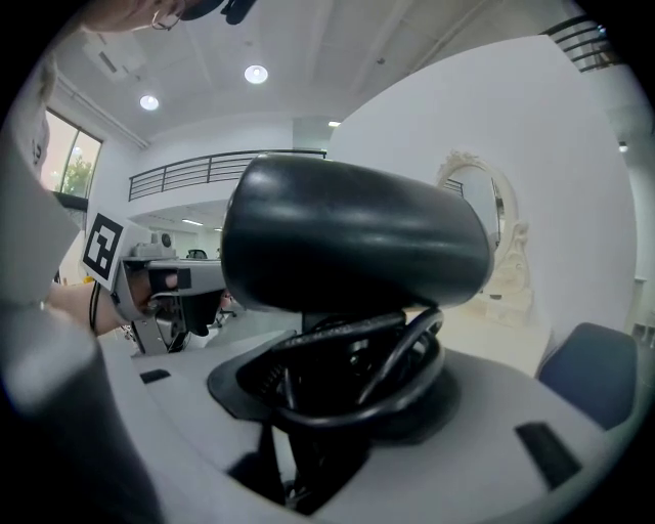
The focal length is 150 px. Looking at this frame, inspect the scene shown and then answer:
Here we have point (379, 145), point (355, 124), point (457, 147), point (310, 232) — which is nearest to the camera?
point (310, 232)

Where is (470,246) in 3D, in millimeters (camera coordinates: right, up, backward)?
(83, 8, -73)

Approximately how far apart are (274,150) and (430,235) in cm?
475.2

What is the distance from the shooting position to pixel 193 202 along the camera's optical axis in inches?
116.29

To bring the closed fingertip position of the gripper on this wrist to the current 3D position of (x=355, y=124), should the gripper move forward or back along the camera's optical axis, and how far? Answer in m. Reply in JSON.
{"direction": "forward", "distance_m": 1.746}

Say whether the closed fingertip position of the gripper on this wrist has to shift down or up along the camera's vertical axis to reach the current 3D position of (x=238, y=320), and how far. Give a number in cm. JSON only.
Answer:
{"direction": "down", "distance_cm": 92.6}

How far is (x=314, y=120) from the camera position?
3554 mm

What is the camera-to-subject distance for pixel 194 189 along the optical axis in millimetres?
2946

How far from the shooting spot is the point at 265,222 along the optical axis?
0.06 metres

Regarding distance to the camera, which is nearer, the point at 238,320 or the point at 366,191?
the point at 366,191

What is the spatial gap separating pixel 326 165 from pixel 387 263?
58 mm

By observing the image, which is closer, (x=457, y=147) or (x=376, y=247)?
(x=376, y=247)

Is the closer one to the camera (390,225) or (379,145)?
(390,225)

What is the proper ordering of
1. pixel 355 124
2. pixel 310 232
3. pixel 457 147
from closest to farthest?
pixel 310 232 → pixel 457 147 → pixel 355 124

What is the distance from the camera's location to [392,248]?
2.65 inches

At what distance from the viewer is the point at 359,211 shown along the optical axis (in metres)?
0.07

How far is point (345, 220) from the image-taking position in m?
0.07

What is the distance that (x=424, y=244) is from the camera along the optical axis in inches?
2.72

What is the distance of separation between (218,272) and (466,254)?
199mm

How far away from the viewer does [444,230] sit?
7.2 centimetres

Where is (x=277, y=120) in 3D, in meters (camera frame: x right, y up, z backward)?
(-1.486, 3.902, -3.351)

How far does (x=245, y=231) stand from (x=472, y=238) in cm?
12.3

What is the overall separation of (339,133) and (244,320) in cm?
375.1

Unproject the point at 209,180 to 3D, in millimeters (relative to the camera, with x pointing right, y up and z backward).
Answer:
(-3132, 2020, -3128)

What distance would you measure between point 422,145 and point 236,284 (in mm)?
1345

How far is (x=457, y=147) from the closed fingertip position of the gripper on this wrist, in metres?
1.10

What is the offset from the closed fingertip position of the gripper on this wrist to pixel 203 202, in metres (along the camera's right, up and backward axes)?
(-3.131, 1.450, -2.933)
